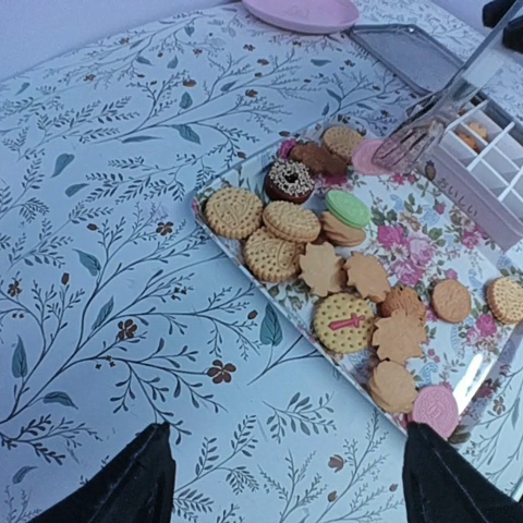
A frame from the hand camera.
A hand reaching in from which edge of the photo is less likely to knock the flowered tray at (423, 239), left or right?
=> left
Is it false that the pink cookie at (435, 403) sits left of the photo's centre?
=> yes
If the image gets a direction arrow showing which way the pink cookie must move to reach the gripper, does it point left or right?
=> left
